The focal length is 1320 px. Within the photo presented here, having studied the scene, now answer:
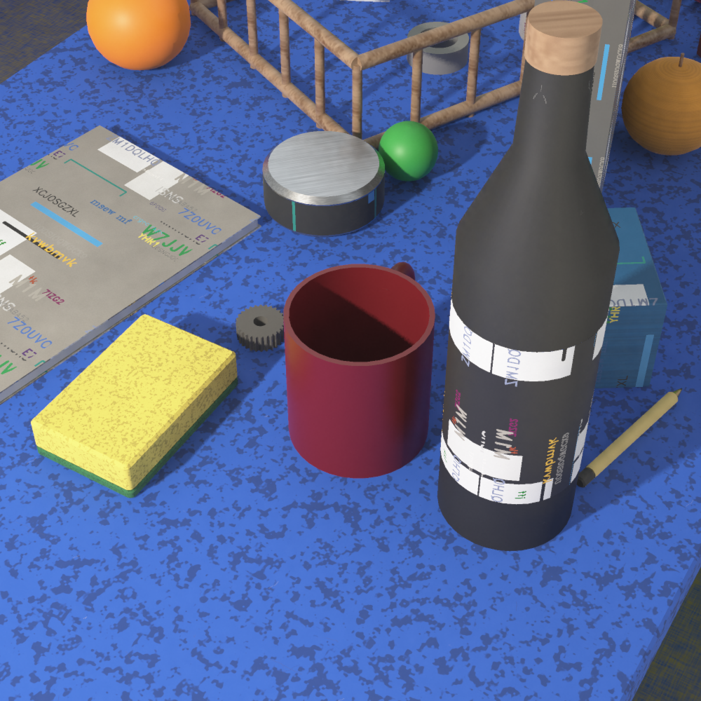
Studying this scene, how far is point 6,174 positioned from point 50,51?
0.553ft

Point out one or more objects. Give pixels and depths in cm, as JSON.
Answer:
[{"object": "mug", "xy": [359, 397], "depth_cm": 70.7}, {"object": "ball", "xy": [409, 151], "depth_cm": 92.5}]

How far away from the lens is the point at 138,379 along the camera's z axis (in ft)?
2.533

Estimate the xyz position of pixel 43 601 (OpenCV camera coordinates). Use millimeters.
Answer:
(-161, 132, 692)

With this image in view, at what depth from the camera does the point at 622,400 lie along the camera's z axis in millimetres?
798

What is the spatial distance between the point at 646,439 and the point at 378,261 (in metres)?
0.225

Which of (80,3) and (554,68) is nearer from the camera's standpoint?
(554,68)

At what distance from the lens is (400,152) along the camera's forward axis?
926 millimetres

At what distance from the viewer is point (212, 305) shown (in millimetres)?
860

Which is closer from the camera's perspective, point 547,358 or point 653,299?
point 547,358

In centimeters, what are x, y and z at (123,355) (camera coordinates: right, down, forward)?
(-13.6, 0.3, 78.7)

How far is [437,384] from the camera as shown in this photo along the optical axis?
80.8 cm

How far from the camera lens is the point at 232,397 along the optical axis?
31.48 inches

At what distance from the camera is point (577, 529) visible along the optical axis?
2.385 ft

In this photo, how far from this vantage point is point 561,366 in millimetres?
621

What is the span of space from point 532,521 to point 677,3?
0.554 metres

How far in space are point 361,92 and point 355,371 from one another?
30.9 centimetres

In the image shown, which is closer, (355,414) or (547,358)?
(547,358)
